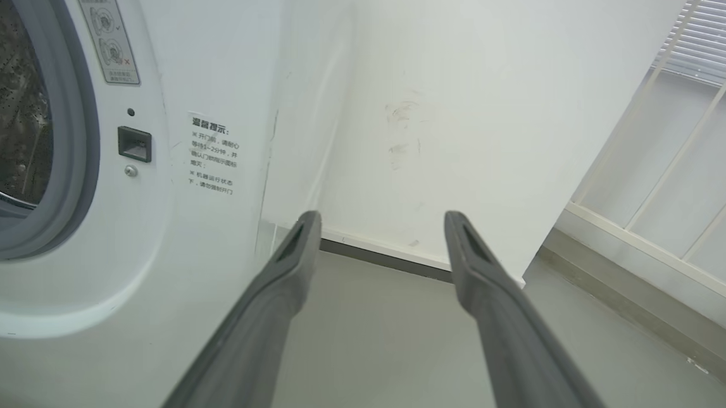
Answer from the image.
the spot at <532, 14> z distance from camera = 66.6 cm
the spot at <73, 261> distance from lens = 28.7 cm
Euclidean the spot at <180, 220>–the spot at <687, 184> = 165.0 cm
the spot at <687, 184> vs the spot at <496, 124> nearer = the spot at <496, 124>
